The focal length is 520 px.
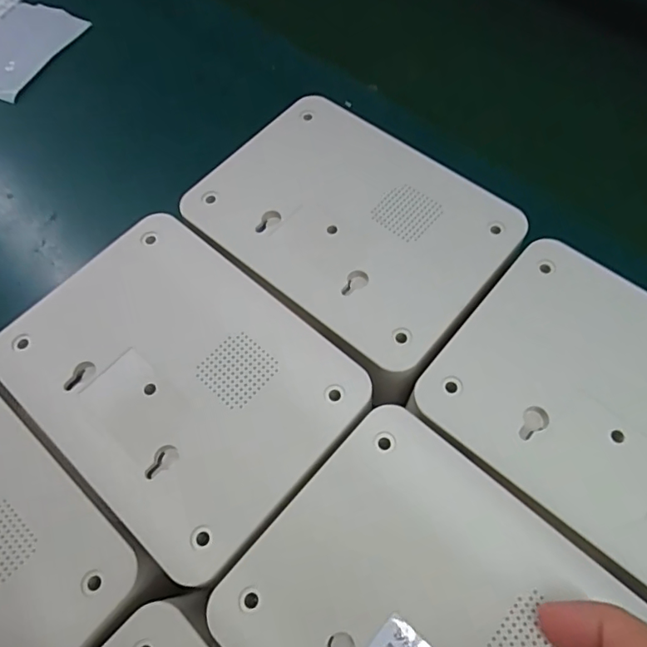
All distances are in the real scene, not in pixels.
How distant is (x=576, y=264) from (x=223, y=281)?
0.509 feet

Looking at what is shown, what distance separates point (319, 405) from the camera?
20.5 centimetres

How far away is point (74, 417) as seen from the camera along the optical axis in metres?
0.204

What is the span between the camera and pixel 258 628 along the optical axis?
17.2 cm

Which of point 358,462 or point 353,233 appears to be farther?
point 353,233

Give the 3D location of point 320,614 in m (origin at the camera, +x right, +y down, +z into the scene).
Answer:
(-0.001, 0.098, 0.174)

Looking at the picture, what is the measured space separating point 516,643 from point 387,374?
0.100 meters

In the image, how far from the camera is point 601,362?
206mm

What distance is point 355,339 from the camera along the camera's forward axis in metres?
0.214

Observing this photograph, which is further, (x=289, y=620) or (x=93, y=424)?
(x=93, y=424)

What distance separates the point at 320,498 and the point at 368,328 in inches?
2.81

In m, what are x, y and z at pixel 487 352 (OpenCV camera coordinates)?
(0.067, 0.012, 0.210)

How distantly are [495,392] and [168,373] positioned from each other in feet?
0.434

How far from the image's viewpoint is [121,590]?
17.9 cm

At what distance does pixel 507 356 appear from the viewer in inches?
8.23

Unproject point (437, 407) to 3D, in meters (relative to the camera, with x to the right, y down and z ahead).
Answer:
(0.045, 0.033, 0.202)

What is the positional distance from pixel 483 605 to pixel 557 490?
0.157ft

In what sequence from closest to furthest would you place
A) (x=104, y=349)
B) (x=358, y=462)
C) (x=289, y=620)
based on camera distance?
(x=289, y=620) < (x=358, y=462) < (x=104, y=349)

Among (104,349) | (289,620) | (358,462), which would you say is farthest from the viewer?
(104,349)

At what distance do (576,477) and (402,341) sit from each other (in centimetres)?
8.1

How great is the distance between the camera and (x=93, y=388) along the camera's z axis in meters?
0.211

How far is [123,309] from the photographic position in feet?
0.750

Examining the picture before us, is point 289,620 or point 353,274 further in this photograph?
point 353,274
